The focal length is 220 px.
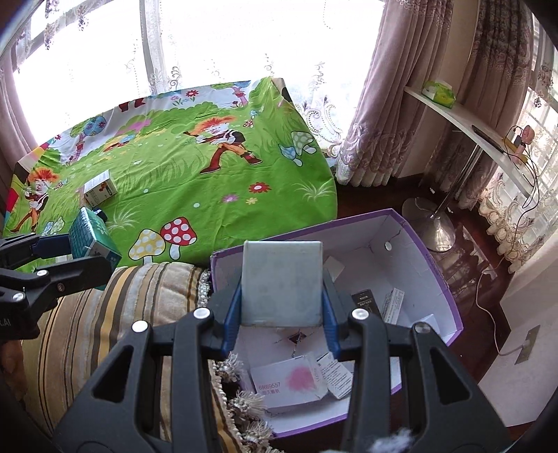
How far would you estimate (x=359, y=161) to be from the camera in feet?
3.342

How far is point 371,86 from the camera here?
74.0 centimetres

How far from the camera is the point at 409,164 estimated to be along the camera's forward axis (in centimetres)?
119.0

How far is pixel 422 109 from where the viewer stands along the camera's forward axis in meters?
0.836

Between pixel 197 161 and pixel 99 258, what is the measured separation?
1.134 feet

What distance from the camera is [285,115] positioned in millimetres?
413

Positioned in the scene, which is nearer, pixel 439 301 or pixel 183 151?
pixel 439 301

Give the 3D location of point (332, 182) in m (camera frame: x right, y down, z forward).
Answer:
(0.087, -0.060, 0.363)

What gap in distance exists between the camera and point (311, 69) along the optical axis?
72.5 cm

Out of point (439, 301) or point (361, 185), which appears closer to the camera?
point (439, 301)

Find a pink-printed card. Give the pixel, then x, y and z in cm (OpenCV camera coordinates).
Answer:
(289,383), at (1.0, 21.0, 20.9)

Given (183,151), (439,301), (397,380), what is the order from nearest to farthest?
(397,380) < (439,301) < (183,151)

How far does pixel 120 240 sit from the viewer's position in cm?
27.2

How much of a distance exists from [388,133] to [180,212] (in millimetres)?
963

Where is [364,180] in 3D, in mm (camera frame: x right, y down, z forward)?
(461, -202, 1131)

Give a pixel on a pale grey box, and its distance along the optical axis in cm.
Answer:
(281, 282), 10.0 cm

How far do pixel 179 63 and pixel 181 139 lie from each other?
14.89 inches

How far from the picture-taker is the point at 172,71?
1.808ft

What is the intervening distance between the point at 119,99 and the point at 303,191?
0.829 meters
